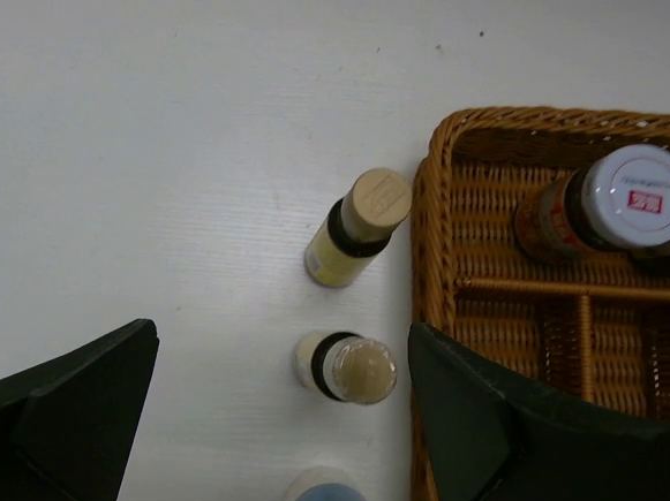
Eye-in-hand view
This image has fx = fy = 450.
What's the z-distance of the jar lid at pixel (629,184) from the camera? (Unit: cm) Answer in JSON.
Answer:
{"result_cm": 26.4}
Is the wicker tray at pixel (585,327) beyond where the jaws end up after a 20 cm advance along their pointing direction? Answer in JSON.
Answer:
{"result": false}
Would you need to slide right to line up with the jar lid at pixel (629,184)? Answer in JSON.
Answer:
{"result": true}
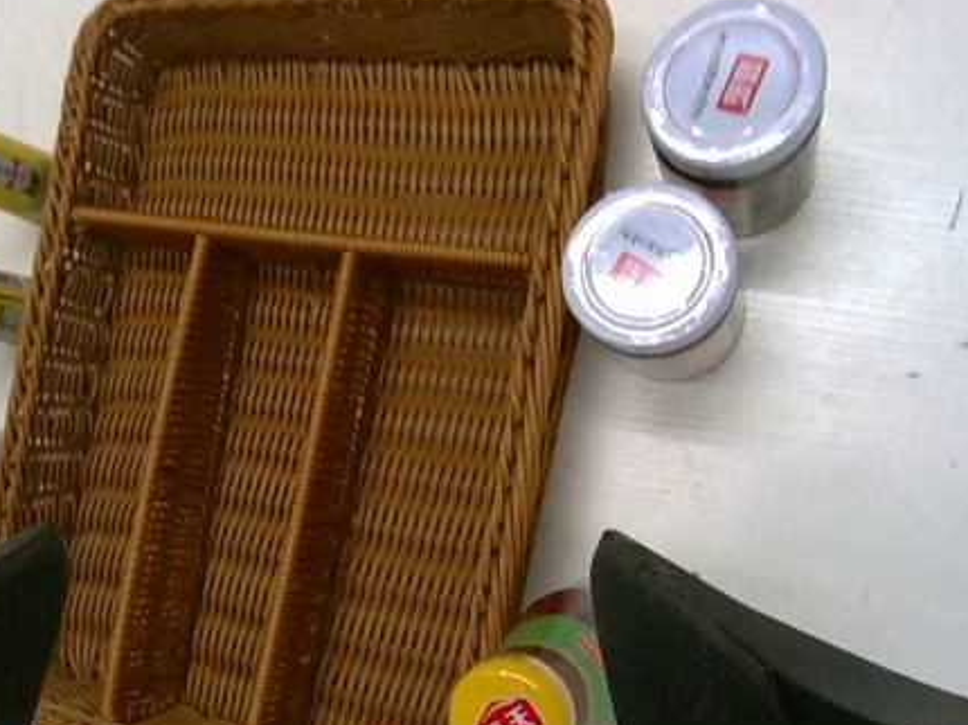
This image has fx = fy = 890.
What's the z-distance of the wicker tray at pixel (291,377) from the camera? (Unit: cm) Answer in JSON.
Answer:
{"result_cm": 47.5}
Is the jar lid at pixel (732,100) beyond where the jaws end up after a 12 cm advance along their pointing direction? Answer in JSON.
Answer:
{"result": true}
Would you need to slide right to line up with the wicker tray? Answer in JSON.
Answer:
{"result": false}
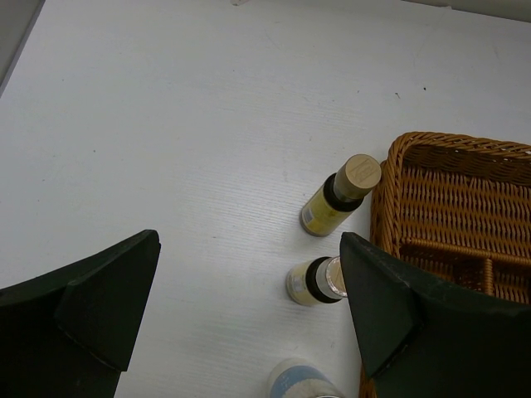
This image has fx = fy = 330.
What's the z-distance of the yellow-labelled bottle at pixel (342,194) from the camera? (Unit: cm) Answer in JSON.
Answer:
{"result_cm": 26.0}
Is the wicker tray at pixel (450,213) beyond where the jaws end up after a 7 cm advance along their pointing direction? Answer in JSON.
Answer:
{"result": true}
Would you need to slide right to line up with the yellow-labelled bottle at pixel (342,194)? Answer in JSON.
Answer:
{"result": true}
